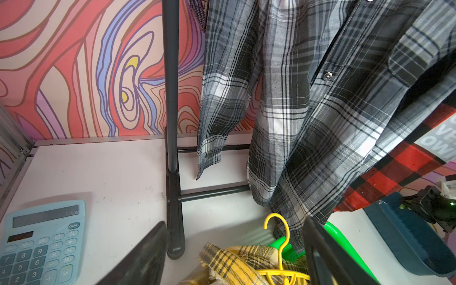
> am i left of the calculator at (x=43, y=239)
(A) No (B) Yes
A
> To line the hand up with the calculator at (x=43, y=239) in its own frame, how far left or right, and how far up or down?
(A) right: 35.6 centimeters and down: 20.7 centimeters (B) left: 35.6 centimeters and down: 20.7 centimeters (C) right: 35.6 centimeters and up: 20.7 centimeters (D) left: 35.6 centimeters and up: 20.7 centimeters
B
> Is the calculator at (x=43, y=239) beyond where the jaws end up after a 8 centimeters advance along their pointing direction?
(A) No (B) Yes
B
